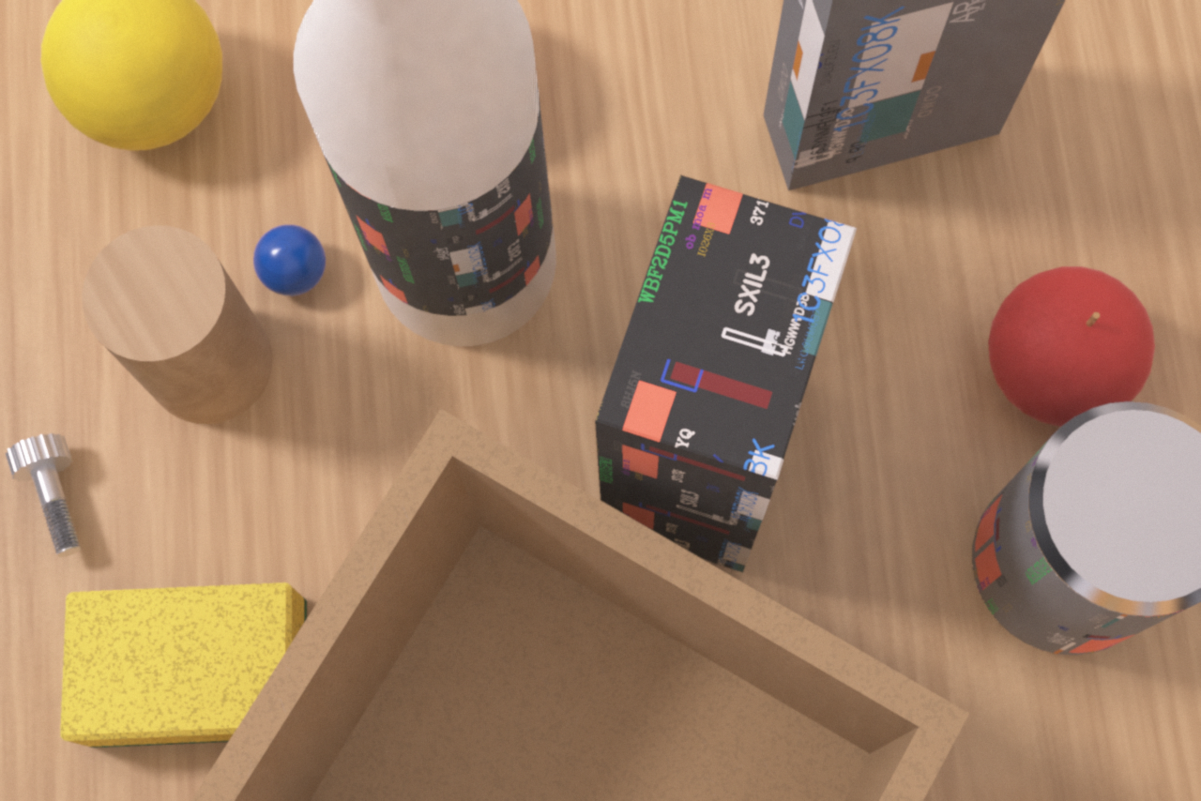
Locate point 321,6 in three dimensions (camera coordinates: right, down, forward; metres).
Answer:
(-0.083, -0.118, 0.522)

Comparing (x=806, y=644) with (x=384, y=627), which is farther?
(x=384, y=627)

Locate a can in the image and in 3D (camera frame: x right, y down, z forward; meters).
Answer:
(1096,531), at (0.166, 0.044, 0.586)

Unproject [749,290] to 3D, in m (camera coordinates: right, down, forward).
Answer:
(0.047, -0.035, 0.552)

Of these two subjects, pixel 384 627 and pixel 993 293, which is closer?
pixel 384 627

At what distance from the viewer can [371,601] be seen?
0.589 metres

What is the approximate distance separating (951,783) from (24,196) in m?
0.451

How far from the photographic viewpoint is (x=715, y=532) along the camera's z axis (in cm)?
63.9

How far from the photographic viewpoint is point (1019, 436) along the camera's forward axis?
70.9cm

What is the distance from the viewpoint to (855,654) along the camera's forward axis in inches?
22.31

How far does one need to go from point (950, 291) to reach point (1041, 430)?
0.225 feet

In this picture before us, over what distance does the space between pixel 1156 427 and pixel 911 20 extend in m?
0.164

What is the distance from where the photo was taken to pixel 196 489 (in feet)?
2.322

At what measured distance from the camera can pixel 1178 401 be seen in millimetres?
712

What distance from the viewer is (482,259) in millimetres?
632

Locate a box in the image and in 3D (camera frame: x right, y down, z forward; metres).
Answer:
[716,367], at (0.036, -0.010, 0.546)

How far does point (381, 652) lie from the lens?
2.130 ft

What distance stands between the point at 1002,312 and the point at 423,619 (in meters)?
0.256

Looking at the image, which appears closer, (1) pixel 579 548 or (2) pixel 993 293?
(1) pixel 579 548
